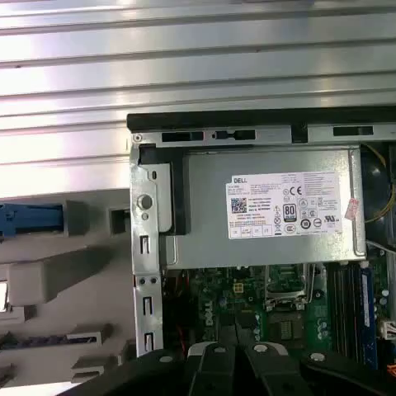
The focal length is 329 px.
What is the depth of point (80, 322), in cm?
36.3
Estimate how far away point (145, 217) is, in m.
0.205
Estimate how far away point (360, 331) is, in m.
0.348
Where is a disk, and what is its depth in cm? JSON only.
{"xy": [13, 220], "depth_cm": 24.9}
